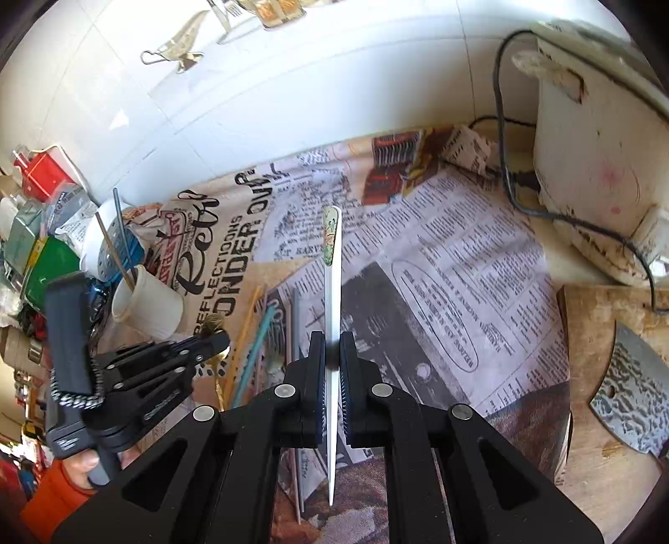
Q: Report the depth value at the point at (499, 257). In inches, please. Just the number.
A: 8.4
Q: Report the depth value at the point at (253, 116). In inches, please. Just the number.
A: 12.2
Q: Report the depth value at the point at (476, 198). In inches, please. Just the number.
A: 10.2
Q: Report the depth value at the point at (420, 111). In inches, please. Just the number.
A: 10.7
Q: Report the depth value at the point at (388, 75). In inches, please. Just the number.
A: 9.3
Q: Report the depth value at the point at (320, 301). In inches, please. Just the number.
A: 10.6
